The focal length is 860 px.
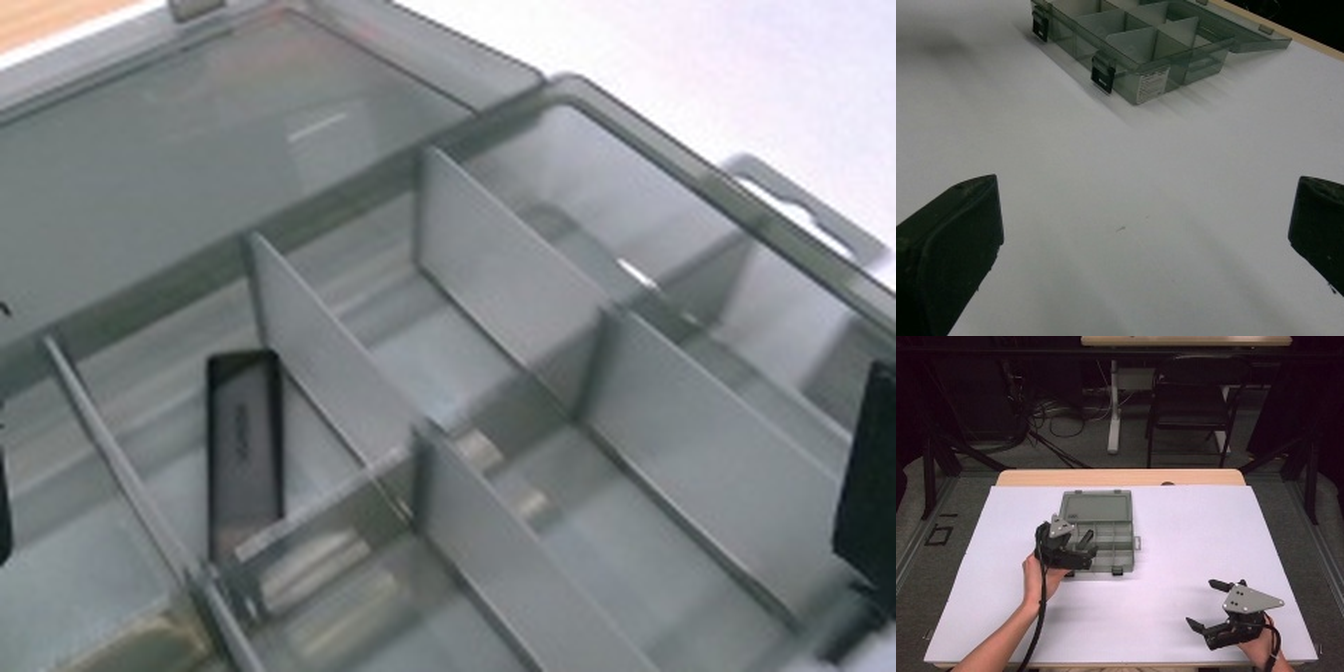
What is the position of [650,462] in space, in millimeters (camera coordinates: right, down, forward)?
(44, 28, 190)

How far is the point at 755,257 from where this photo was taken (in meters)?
0.201

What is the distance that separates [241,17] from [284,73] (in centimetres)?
3.7

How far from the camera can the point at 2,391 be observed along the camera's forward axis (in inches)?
6.69

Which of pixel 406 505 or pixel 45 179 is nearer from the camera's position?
pixel 406 505

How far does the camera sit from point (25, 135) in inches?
10.06

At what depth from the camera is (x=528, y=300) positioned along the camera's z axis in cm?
19.8

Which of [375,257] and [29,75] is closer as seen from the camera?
[375,257]

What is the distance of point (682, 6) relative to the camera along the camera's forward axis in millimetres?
323

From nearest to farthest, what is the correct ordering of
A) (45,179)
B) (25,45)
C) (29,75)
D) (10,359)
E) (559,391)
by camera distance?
(10,359)
(559,391)
(45,179)
(29,75)
(25,45)

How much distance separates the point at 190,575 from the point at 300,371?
0.230ft

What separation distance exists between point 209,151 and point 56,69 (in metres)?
0.070

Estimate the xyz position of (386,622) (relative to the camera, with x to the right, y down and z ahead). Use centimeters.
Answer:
(-1.3, 5.9, 17.2)

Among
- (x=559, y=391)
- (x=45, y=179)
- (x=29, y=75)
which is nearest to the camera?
(x=559, y=391)

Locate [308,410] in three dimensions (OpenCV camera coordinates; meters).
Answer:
(-0.034, 0.018, 0.201)

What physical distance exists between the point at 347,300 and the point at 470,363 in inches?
1.45

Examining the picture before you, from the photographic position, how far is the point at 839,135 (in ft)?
0.925

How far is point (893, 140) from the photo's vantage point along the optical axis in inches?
11.11

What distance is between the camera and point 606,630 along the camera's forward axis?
13.4 centimetres

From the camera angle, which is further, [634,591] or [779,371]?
[779,371]

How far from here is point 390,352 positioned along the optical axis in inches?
8.47

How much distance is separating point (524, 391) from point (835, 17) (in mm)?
229
